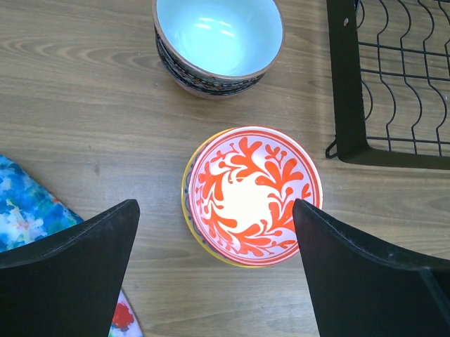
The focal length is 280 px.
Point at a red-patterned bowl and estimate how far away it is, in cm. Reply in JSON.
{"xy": [249, 193], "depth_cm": 27.0}
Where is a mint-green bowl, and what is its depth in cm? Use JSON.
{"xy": [217, 36], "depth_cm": 27.0}
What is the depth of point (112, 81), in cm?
30.4
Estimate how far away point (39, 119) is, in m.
0.283
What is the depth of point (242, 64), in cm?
26.9
